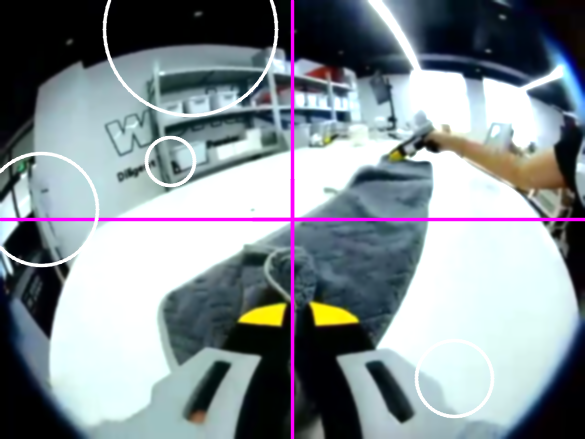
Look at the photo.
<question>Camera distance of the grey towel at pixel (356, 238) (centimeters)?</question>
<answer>22cm.</answer>
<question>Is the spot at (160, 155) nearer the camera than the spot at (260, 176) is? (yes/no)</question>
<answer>No.</answer>
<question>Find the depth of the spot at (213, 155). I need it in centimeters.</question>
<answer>202cm.</answer>
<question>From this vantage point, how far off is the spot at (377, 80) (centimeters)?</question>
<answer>172cm.</answer>
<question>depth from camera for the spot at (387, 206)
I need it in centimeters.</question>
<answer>28cm.</answer>
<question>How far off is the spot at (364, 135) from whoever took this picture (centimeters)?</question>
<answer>104cm.</answer>
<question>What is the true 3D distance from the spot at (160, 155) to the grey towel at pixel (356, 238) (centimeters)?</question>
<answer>247cm.</answer>
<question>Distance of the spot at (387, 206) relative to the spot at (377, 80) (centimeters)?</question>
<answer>231cm.</answer>
